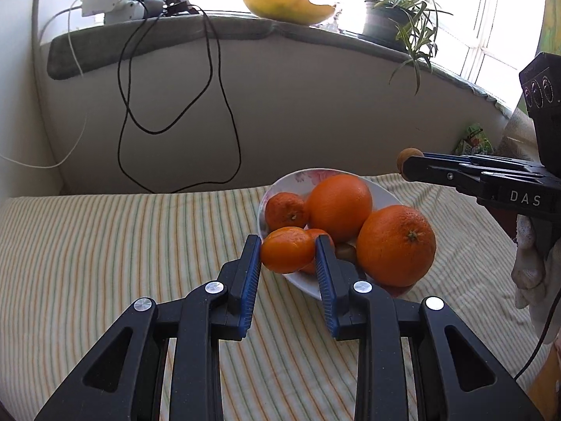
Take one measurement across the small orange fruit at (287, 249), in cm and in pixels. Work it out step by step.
True span: about 2.3 cm
Edges: (287, 226), (287, 273)
Apparent span = 273 - 226 = 47 px
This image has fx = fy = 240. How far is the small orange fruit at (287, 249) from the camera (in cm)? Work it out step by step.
Distance = focal length * true span / apparent span = 240 * 2.3 / 47 = 11.7 cm
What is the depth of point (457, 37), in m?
1.24
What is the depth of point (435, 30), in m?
0.33
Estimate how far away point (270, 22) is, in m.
0.34
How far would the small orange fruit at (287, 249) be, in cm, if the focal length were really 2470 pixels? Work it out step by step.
Distance = focal length * true span / apparent span = 2470 * 2.3 / 47 = 120.9 cm
